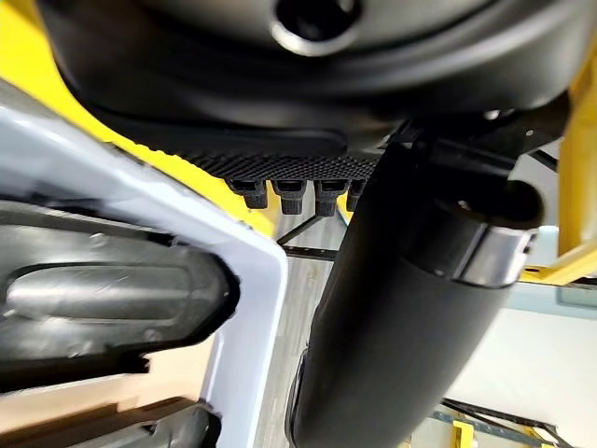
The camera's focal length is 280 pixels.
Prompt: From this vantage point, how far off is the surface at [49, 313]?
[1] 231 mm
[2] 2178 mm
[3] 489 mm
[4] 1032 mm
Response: [1] 231 mm

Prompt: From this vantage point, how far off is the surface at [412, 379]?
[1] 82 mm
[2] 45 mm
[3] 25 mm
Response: [1] 82 mm

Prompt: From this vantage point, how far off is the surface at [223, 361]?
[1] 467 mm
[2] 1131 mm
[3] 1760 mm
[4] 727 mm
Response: [1] 467 mm

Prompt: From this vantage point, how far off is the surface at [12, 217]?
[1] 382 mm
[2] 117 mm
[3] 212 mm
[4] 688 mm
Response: [3] 212 mm

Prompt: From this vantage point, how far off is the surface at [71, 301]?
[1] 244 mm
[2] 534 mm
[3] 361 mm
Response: [1] 244 mm

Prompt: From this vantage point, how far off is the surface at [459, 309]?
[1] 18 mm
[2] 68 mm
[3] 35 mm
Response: [2] 68 mm

